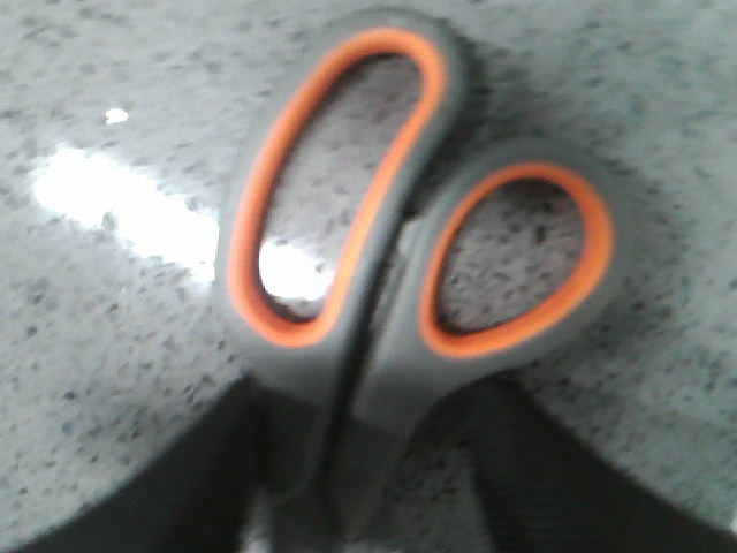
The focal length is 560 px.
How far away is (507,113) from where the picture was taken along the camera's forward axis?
11.3 centimetres

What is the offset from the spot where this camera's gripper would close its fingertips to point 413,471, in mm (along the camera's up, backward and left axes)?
(-13, -7, -8)

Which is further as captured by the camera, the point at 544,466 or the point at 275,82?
the point at 275,82

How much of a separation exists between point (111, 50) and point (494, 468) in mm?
108

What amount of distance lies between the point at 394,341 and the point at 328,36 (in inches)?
2.36

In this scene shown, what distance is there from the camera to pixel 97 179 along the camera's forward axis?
0.12 metres

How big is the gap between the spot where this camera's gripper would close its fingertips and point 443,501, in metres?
0.03

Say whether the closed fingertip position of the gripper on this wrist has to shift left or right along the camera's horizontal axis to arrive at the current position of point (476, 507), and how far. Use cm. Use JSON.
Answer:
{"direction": "right", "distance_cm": 2.2}

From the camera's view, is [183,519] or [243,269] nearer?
[183,519]

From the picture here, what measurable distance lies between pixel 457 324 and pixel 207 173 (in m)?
0.06

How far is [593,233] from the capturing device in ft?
0.36

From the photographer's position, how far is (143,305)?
119 millimetres

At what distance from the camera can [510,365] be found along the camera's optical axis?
0.371 feet

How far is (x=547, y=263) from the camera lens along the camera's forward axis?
0.12 meters

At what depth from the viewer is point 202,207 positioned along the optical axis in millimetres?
116

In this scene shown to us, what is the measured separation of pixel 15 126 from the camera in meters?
0.11

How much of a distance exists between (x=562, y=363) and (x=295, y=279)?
59 millimetres

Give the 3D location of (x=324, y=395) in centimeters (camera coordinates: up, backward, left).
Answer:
(-2.6, -11.3, 1.0)

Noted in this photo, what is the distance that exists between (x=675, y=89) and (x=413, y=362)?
2.94 inches

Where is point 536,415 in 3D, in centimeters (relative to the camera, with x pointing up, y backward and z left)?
(-2.5, -9.4, -2.7)

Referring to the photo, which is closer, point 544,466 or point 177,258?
point 544,466

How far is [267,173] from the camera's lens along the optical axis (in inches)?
4.28

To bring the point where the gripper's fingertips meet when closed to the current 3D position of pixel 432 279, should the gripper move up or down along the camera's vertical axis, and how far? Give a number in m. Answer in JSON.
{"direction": "up", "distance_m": 0.029}

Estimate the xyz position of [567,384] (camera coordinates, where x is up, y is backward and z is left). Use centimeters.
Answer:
(-2.6, -12.1, -4.1)

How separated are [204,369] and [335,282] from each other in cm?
3.5
